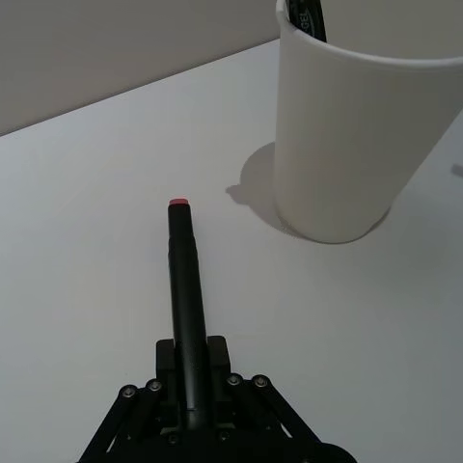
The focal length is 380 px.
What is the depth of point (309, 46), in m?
0.132
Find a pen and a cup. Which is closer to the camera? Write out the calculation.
Pen: at (186, 288), depth ≈ 18.4 cm
Cup: at (349, 134), depth ≈ 15.1 cm
Depths: 15.1 < 18.4
Answer: cup
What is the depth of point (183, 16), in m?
0.312
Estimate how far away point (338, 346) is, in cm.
17.9
